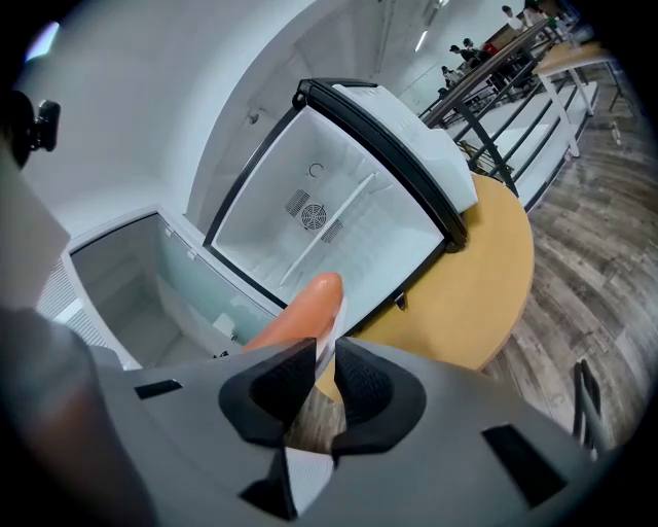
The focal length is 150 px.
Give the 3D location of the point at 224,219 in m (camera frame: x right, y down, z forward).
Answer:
(-0.234, -0.093, 0.308)

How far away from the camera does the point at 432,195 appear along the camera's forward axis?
0.839 ft

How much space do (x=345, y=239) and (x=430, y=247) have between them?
26.9cm

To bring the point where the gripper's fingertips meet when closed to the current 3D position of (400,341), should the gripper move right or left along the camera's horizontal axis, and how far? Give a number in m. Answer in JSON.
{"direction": "right", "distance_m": 0.163}

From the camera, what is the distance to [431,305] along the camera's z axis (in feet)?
0.953

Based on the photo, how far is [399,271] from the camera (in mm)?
370

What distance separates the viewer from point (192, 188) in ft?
3.464

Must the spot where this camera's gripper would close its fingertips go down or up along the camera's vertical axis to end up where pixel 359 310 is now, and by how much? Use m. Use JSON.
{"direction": "down", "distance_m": 0.082}

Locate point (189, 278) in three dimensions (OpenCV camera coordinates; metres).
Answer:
(-1.411, 0.181, 1.272)

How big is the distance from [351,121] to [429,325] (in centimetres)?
41.7

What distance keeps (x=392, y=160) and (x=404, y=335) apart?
356 millimetres

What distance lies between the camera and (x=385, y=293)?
0.372 m

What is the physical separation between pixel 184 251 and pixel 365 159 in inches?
64.58

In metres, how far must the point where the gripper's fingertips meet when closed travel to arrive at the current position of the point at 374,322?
0.343

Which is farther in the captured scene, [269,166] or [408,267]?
[408,267]

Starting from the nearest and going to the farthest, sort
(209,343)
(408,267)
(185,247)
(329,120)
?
(329,120) < (408,267) < (185,247) < (209,343)

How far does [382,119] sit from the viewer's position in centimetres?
21.8

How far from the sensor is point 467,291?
0.773 ft

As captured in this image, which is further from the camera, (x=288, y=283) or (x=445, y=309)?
(x=288, y=283)

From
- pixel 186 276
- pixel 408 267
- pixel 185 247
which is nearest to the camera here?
pixel 408 267

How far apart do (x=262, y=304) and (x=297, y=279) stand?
3.167 ft

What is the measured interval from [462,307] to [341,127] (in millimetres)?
410

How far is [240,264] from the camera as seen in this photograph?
348mm

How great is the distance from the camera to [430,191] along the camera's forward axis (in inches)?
9.99

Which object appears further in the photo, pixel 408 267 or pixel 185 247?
pixel 185 247

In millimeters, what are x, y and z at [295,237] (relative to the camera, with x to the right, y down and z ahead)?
(-113, -81, 529)

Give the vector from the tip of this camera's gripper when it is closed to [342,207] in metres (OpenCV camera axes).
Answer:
(0.041, -0.176, 0.241)
